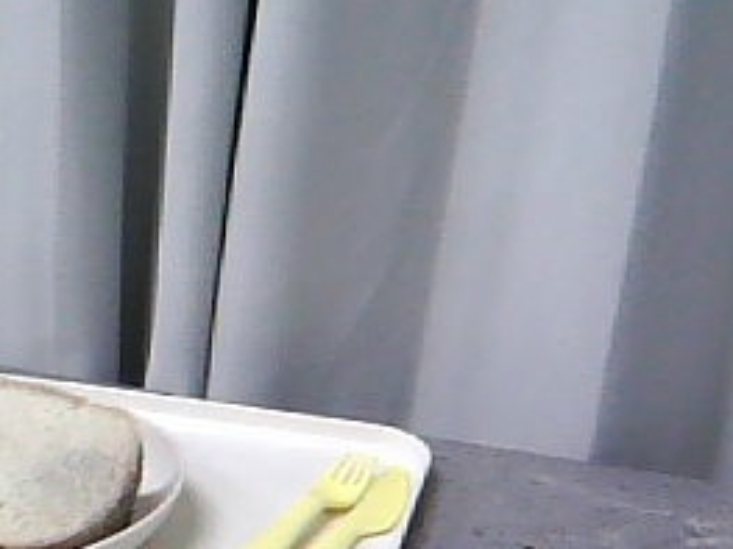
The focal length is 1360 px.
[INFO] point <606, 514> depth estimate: 0.676 m
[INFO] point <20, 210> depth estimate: 0.805 m
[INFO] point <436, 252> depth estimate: 0.777 m
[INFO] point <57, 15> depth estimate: 0.754 m
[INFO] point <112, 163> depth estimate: 0.796 m
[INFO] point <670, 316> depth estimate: 0.740 m
